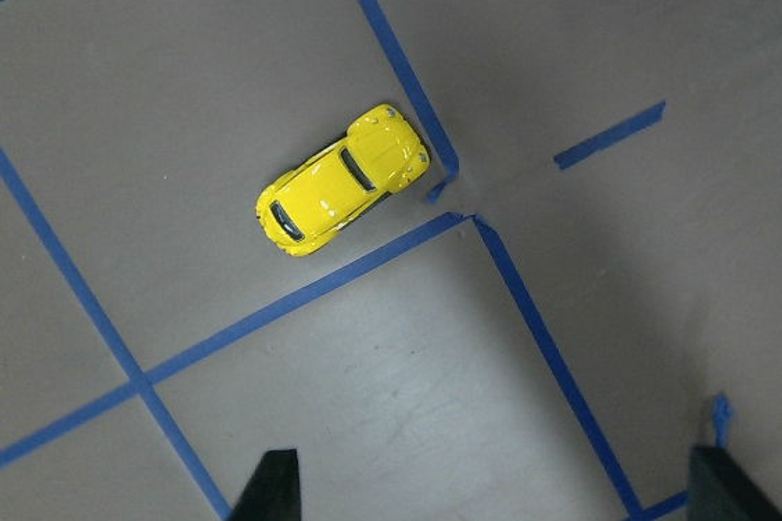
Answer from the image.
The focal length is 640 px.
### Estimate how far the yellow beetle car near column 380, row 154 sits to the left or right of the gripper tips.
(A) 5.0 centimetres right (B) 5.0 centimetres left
B

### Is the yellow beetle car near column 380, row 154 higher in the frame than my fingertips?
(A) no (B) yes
B

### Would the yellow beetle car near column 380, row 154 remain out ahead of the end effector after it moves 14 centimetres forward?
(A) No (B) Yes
B

